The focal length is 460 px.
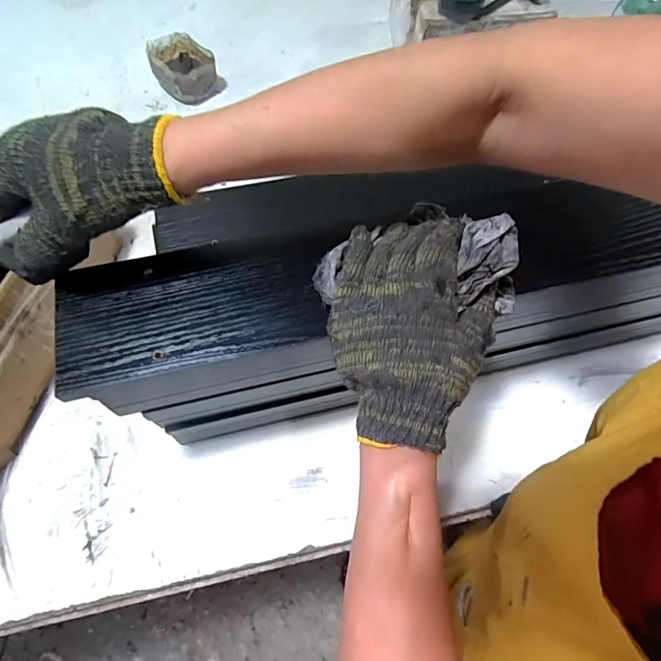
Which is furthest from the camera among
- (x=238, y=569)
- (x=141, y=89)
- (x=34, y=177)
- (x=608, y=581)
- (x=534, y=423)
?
(x=141, y=89)

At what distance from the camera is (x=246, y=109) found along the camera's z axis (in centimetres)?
26.3

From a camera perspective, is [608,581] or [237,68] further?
[237,68]

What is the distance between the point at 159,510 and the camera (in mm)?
462

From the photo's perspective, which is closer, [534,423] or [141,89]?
[534,423]

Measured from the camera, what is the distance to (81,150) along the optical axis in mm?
261

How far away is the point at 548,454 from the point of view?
1.626 feet

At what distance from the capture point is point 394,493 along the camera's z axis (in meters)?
0.286

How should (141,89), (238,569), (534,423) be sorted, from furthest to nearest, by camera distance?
(141,89), (534,423), (238,569)

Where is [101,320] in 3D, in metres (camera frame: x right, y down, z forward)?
(-0.162, -0.007, 0.323)

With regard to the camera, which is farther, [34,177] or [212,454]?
[212,454]

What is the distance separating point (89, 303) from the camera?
1.074 feet

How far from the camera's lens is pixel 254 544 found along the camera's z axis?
453mm

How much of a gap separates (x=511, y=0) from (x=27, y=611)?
979mm

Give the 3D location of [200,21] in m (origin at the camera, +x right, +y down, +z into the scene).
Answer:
(-0.229, -0.545, 0.805)

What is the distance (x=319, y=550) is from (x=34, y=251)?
0.365m

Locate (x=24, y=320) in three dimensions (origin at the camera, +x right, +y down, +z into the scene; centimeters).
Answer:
(-30.6, -1.1, 45.8)

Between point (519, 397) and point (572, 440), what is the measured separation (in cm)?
7.0

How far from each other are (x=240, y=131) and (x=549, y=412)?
0.449 metres

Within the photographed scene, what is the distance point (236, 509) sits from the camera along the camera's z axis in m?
0.464

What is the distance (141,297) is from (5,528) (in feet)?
1.017

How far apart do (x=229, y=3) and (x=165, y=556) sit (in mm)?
918

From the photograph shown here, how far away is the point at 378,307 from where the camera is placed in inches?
11.32
